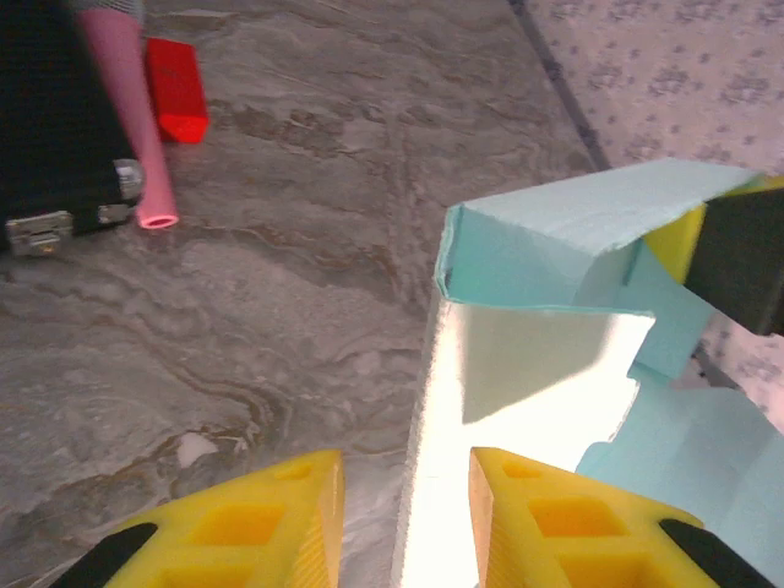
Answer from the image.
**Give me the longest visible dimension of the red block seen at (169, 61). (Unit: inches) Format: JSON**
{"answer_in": 2.6}

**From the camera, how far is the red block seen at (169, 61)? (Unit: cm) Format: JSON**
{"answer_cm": 31.5}

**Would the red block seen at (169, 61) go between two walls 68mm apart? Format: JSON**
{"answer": true}

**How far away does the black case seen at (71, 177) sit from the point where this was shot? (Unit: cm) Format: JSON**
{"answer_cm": 23.0}

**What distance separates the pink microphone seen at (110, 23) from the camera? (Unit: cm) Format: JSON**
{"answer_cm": 29.1}

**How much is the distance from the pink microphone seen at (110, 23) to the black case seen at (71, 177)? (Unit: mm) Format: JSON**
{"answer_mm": 126}

